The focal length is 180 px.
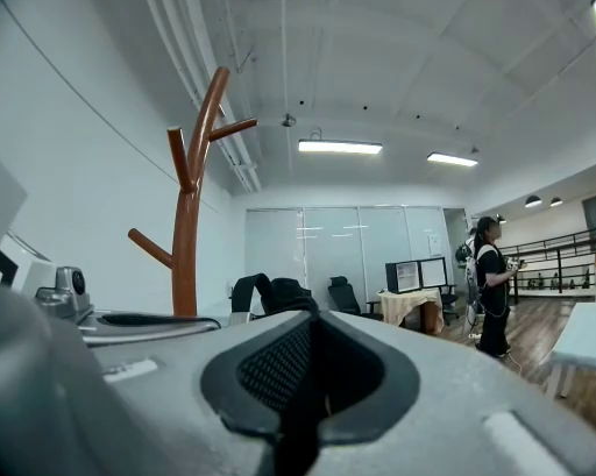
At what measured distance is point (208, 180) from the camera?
225.6cm

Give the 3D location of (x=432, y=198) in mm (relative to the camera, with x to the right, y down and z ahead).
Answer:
(3120, -883, 3351)

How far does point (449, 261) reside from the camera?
3.171 meters

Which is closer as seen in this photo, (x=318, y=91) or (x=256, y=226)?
(x=318, y=91)

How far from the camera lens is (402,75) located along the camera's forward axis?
5.294 feet

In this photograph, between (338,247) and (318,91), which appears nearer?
(318,91)

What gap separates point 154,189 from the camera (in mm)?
1281

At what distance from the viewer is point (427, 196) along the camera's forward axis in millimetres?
3354

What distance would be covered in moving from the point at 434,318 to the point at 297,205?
3071mm

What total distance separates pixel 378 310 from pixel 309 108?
3.502 metres

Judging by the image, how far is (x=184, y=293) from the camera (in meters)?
0.210

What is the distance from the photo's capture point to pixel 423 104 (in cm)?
201.7

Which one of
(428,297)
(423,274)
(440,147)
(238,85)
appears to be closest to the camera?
(238,85)

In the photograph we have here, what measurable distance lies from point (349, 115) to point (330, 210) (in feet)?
5.646

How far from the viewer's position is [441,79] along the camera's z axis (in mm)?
1478

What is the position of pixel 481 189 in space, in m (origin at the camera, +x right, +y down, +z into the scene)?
(4.590, -1.146, 2.966)

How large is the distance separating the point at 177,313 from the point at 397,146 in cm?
401.8

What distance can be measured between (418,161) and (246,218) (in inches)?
157.52

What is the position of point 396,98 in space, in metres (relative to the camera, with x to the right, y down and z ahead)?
(1.519, -2.207, 2.028)

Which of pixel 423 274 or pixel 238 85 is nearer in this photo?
pixel 238 85

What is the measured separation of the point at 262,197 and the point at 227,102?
199.6 cm

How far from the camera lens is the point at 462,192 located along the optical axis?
341.2 centimetres

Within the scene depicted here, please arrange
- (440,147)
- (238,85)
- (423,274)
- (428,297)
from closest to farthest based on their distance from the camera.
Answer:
(238,85)
(428,297)
(423,274)
(440,147)
